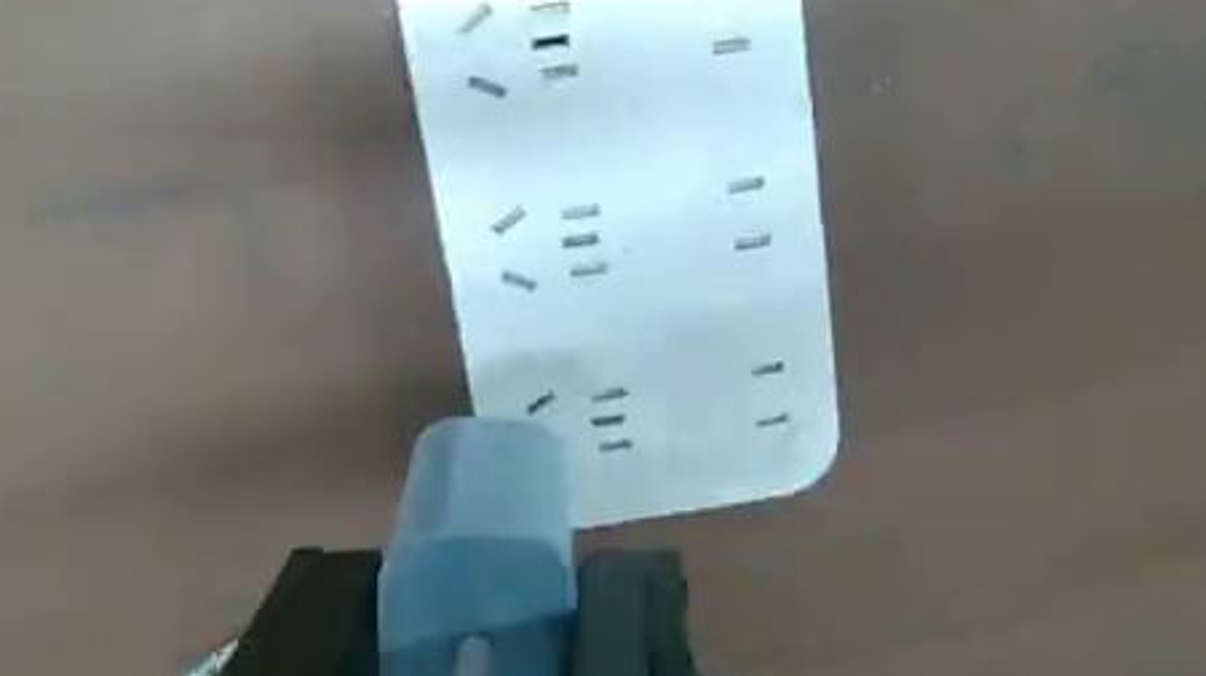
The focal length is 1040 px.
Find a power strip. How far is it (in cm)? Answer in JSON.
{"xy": [592, 68], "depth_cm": 21.1}
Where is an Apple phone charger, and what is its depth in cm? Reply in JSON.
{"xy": [477, 602], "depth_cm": 13.1}
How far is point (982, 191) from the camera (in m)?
0.244
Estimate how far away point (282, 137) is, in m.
0.233
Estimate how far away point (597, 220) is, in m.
0.219
